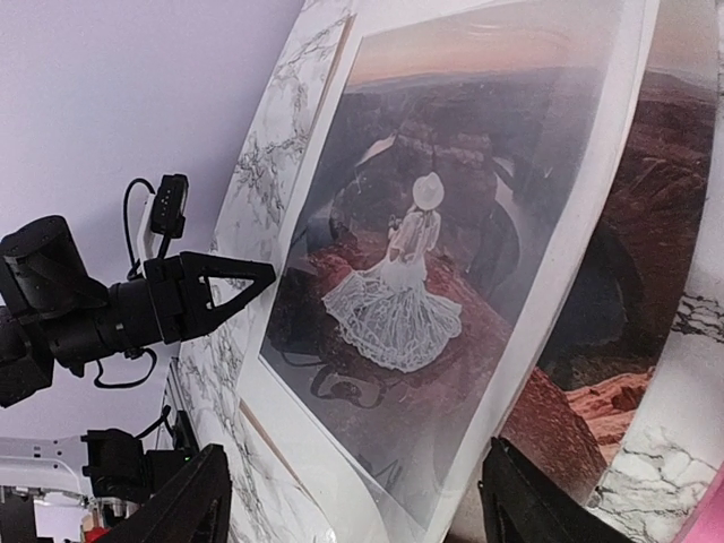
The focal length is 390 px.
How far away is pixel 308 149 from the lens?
13.69 inches

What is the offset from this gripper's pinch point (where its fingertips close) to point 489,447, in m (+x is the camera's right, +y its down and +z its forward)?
(0.061, 0.030, 0.064)

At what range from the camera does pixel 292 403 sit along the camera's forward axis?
0.288 m

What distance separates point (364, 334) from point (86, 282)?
212 millimetres

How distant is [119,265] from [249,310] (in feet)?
0.881

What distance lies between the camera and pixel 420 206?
223mm

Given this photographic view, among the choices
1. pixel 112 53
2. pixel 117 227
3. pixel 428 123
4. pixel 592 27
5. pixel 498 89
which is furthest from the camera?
pixel 117 227

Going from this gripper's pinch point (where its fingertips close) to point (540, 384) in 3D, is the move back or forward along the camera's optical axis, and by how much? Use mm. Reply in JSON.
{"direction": "forward", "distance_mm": 53}

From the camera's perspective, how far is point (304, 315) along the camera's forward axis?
295 mm

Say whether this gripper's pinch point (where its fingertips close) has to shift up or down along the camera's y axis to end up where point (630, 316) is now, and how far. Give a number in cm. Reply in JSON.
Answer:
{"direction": "up", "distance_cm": 3.4}

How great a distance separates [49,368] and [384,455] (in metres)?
0.276

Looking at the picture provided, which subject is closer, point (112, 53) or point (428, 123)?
point (428, 123)

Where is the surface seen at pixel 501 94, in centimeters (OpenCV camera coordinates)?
(8.3, -9.6, 19.1)

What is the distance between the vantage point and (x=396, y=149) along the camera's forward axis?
0.249 m

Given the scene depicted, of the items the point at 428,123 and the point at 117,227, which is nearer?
the point at 428,123

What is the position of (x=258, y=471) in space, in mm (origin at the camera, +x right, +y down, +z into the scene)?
(-87, 187, 321)

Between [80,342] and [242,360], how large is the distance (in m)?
0.168

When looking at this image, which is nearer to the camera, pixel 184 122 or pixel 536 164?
pixel 536 164

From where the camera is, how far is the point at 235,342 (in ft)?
1.326

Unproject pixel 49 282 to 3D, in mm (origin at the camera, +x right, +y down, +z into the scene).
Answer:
(-216, 10, 220)

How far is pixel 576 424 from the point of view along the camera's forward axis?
12.9 cm

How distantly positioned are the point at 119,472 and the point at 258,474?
19.3cm

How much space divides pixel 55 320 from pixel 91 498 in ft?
0.887

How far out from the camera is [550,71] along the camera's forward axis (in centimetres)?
16.6

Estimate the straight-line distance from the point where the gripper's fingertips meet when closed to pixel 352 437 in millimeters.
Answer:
149

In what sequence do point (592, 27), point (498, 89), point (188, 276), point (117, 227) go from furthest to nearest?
point (117, 227)
point (188, 276)
point (498, 89)
point (592, 27)

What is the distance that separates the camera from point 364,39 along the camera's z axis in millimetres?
313
